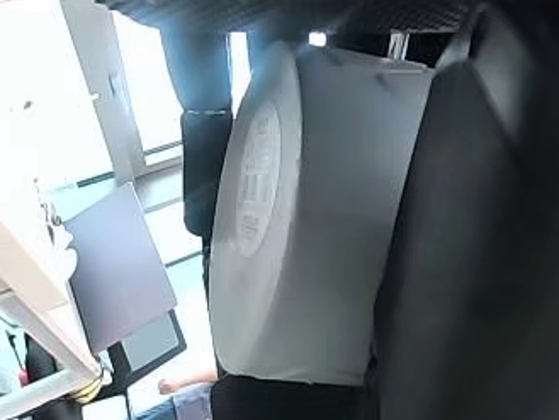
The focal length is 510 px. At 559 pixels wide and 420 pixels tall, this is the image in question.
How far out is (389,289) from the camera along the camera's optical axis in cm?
6.6

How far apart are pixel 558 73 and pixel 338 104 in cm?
3.4

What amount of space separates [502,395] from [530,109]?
0.099 feet

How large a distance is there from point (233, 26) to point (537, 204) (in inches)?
1.83

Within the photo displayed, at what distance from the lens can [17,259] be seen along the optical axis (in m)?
0.590

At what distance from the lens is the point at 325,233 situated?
0.236 ft

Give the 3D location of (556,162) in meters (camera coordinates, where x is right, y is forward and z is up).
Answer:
(0.025, 0.044, 0.004)

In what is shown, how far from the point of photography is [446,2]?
0.202ft

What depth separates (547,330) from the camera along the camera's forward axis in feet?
0.164

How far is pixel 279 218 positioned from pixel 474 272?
30 millimetres

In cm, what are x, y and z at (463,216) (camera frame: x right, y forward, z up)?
(1.9, 5.3, -0.1)

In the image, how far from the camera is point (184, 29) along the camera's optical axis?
0.252ft

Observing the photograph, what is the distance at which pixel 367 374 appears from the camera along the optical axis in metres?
0.078

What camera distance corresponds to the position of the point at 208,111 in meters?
0.119

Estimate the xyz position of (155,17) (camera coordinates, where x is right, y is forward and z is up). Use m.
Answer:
(-0.017, 0.069, 0.027)

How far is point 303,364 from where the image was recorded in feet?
0.263
